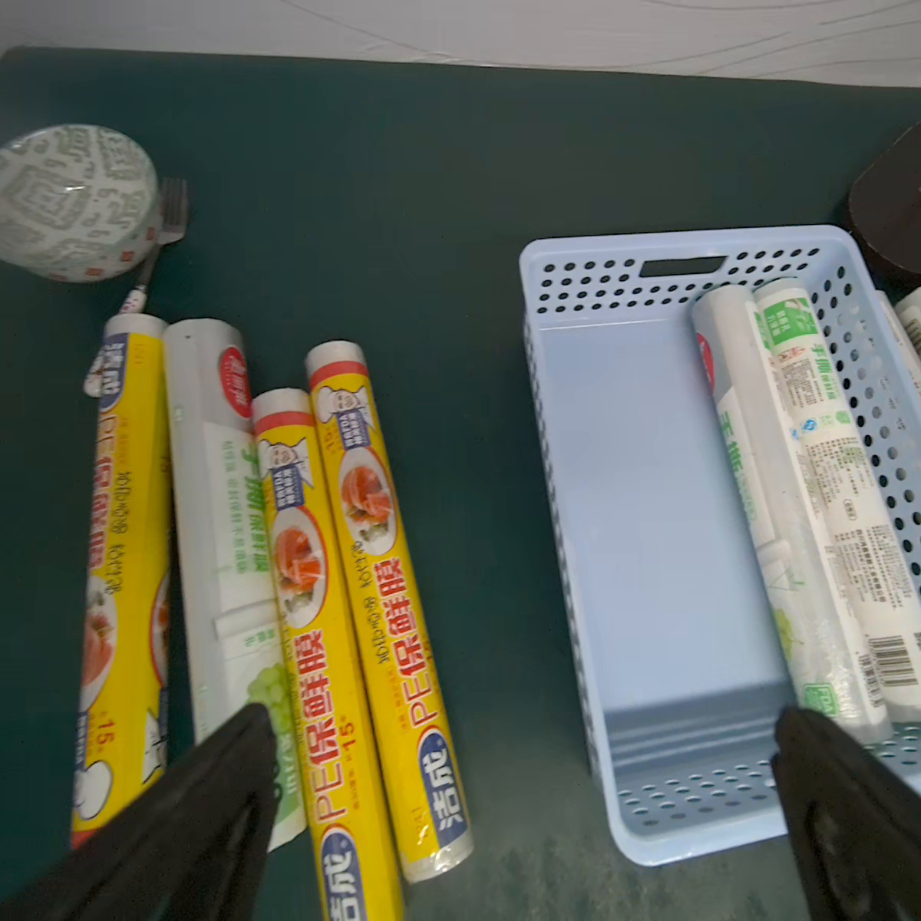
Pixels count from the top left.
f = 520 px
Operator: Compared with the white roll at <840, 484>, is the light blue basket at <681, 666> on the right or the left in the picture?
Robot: left
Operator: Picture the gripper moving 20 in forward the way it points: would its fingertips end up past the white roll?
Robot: yes
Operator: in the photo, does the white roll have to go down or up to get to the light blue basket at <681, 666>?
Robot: down
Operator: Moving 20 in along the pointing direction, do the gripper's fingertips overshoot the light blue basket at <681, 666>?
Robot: yes
